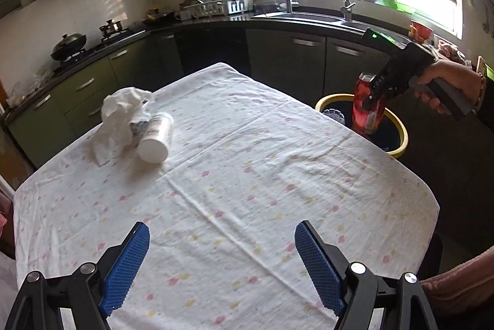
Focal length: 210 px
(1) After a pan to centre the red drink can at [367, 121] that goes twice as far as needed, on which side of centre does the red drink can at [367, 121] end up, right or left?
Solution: Left.
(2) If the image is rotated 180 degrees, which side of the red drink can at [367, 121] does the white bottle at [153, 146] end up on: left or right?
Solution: Right.
